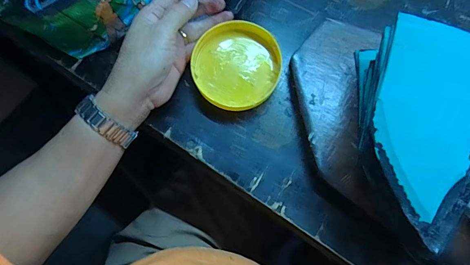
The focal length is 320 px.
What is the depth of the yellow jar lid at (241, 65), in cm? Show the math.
Endpoints: (189, 65), (282, 65)
True span: about 9.8 cm
Apparent span = 282 - 189 = 93 px
Distance = focal length * true span / apparent span = 320 * 9.8 / 93 = 33.7 cm
